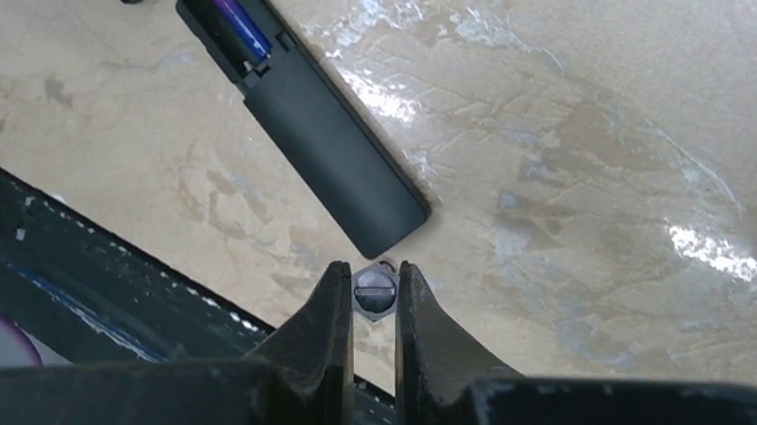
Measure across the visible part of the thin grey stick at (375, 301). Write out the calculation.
Real size ≈ 1.4 cm
Edge pixels: (375, 264), (375, 321)
Size in the image = 321 − 264 = 57 px
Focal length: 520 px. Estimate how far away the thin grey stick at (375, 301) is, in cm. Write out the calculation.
Distance from the camera = focal length × real size / size in the image = 520 × 1.4 / 57 = 12.8 cm
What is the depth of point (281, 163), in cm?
25.5
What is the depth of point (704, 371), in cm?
20.9
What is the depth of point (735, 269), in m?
0.193
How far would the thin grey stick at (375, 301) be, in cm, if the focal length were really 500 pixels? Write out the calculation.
Distance from the camera = focal length × real size / size in the image = 500 × 1.4 / 57 = 12.3 cm
